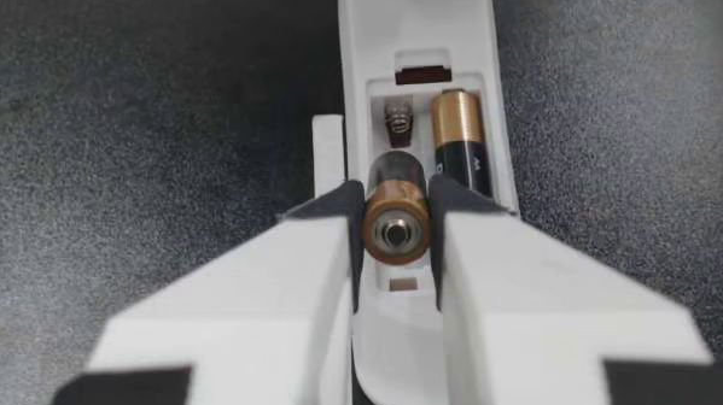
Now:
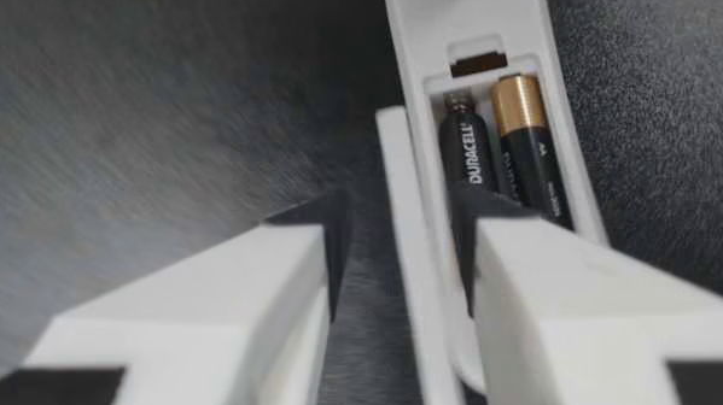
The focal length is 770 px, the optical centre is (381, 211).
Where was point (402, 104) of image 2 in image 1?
[340, 111]
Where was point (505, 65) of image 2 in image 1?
[449, 80]
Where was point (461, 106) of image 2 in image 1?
[401, 115]
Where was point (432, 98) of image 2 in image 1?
[373, 102]
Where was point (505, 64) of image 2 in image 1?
[449, 79]
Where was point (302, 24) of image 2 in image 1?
[250, 22]
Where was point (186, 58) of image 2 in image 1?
[124, 38]
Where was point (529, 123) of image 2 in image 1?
[466, 137]
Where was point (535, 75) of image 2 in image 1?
[477, 93]
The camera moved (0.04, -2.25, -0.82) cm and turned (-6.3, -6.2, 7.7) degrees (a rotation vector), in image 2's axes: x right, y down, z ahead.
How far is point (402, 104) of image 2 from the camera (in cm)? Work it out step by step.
Same point in image 1: (340, 111)
Lens distortion: small
With the camera's turn undone = (340, 111) rotated by (6.3, 6.2, -7.7) degrees = (404, 25)
Parallax in y = 25 − 104 = -79 px
Pixels from centre = 25 − 211 = -186 px
Depth = (focal length × move down − pixels from centre × move ahead) ÷ parallax = (770 × (-2.25) − (-186) × (-0.82)) ÷ (-79) = (-1732.5 − 152.52) ÷ (-79) = -1885.02 ÷ (-79) = 23.9 cm
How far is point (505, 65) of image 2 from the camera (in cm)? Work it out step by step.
Same point in image 1: (449, 80)
Lens distortion: small
With the camera's turn undone = (449, 80) rotated by (6.3, 6.2, -7.7) degrees = (512, -26)
Parallax in y = -26 − 65 = -91 px
Pixels from centre = -26 − 211 = -237 px
Depth = (focal length × move down − pixels from centre × move ahead) ÷ parallax = (770 × (-2.25) − (-237) × (-0.82)) ÷ (-91) = (-1732.5 − 194.34) ÷ (-91) = -1926.84 ÷ (-91) = 21.2 cm
